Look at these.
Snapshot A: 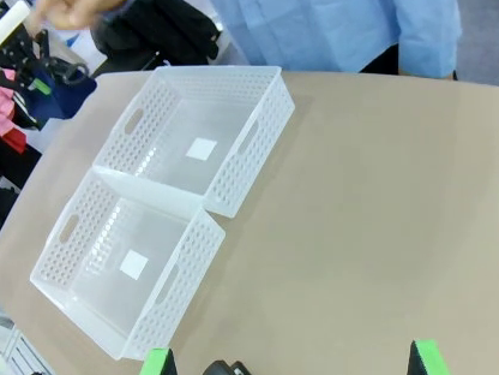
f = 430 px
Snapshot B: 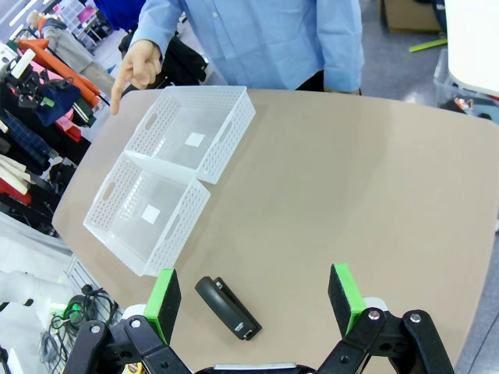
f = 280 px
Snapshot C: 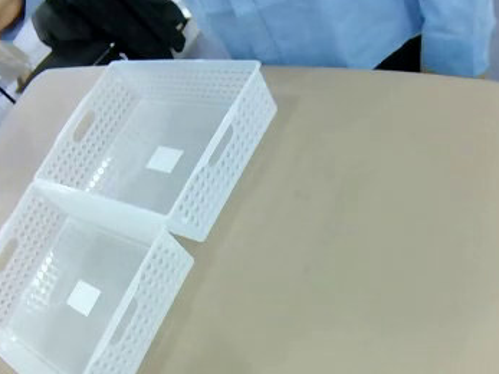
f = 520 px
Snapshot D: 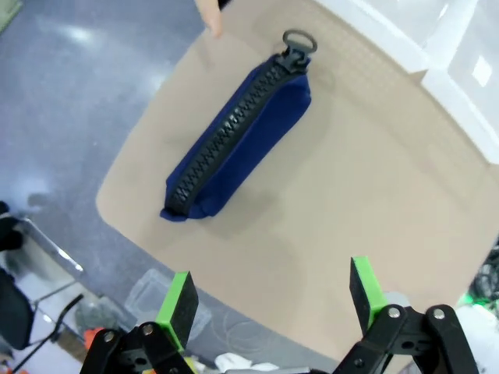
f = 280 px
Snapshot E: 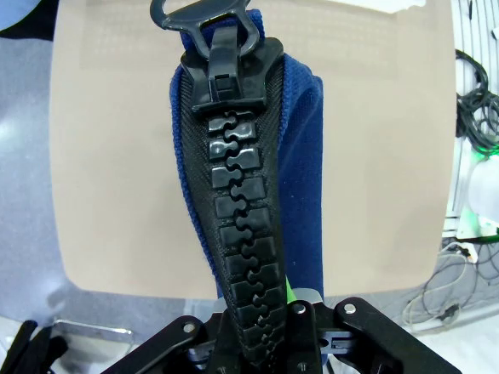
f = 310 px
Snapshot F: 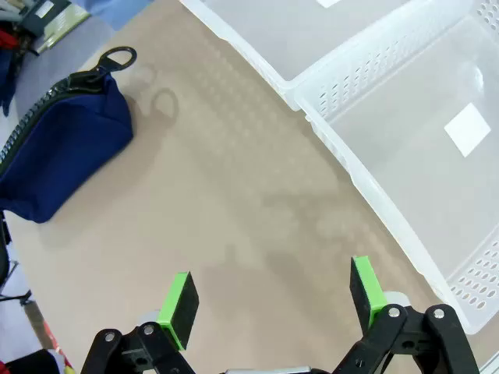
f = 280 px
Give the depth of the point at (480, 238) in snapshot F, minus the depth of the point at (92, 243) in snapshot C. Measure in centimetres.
-46.4 centimetres
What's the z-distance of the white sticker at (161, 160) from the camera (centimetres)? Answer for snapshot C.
68.7 centimetres
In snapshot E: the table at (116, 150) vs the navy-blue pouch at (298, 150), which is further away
the table
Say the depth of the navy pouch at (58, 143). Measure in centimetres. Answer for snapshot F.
24.1 centimetres
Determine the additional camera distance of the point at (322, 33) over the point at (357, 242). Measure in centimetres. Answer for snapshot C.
12.9 centimetres
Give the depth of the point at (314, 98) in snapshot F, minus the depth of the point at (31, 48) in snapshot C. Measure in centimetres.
-333.0 centimetres
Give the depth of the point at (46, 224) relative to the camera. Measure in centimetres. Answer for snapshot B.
221.3 centimetres
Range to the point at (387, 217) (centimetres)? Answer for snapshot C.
48.2 centimetres
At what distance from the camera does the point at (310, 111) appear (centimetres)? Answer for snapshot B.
55.0 centimetres
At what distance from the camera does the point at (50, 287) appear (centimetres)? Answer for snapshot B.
77.3 centimetres
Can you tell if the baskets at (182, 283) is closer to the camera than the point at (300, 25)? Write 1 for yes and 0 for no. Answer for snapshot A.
1
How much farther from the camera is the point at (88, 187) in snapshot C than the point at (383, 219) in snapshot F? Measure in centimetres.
57.1 centimetres
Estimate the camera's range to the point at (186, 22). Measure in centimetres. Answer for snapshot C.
272.9 centimetres
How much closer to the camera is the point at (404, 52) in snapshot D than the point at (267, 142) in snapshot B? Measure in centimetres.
26.4 centimetres
